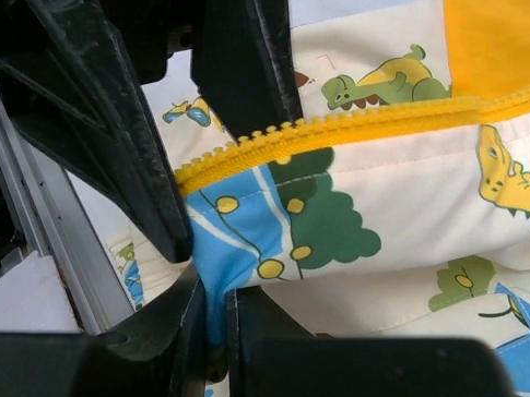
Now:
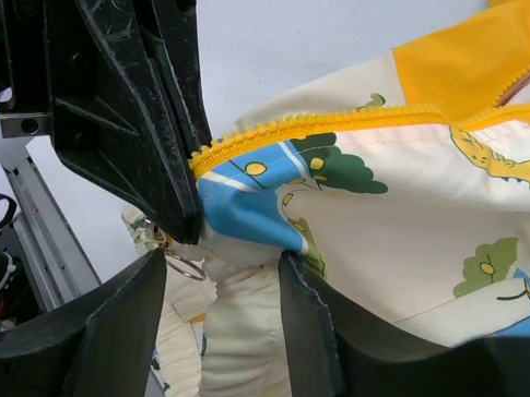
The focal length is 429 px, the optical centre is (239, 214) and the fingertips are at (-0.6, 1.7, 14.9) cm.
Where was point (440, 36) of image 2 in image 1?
out of view
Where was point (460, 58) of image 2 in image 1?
[519, 17]
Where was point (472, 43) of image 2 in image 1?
out of view
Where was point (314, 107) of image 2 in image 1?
[343, 49]
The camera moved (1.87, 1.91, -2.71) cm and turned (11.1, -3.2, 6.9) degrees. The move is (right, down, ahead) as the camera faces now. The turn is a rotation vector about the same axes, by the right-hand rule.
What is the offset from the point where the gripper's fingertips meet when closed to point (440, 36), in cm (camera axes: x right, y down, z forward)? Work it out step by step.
Same point in image 1: out of view, so can't triangulate
Estimated depth ≈ 31.0 cm
Right of the camera ≈ 14.7 cm
Down from the camera ≈ -13.1 cm
From the fingertips = (right, down, depth) − fingertips = (14.7, -13.1, 31.0) − (-0.6, 1.7, 14.9) = (15.3, -14.8, 16.1) cm
Would closing now pinch that exact spot? no
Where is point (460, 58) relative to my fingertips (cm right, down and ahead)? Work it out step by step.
Same point in image 1: (519, 17)
Lens distortion: small
Corrected for the turn = (519, 17) rotated by (-11.1, 3.2, -6.9) degrees = (512, 74)
Parallax in x = 512 − 460 = 52 px
Pixels from centre = 512 − 239 = 273 px
Depth = (focal length × move right − pixels from centre × move ahead) ÷ parallax = (429 × 1.87 − 273 × (-2.71)) ÷ 52 = (802.23 − (-739.83)) ÷ 52 = 1542.06 ÷ 52 = 29.7 cm
Right of the camera ≈ 15.5 cm
Down from the camera ≈ -11.0 cm
From the fingertips = (right, down, depth) − fingertips = (15.5, -11.0, 29.7) − (-0.6, 1.7, 14.9) = (16.1, -12.7, 14.8) cm
Would closing now pinch that exact spot? no
